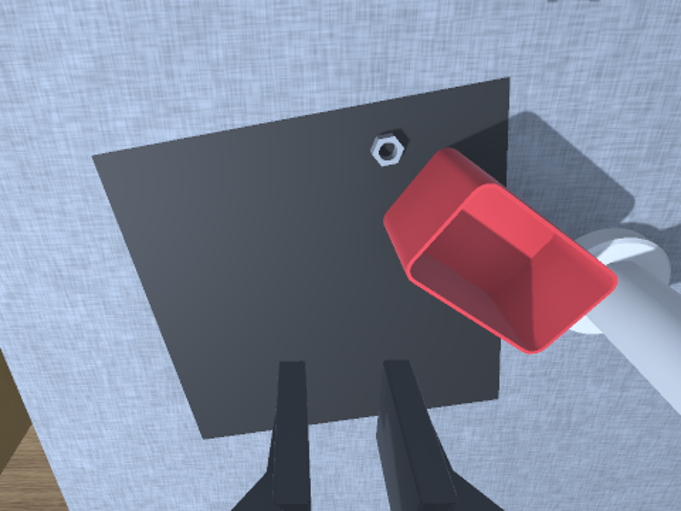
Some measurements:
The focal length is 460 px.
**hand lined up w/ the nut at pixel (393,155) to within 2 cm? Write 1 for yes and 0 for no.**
0

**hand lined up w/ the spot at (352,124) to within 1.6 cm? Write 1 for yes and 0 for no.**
0

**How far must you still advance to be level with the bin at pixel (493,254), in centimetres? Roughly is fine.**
~25 cm

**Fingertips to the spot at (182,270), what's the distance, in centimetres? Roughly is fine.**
~29 cm

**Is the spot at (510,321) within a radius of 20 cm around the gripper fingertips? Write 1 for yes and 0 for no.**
0

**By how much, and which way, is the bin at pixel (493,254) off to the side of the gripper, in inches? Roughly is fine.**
Right 6 in

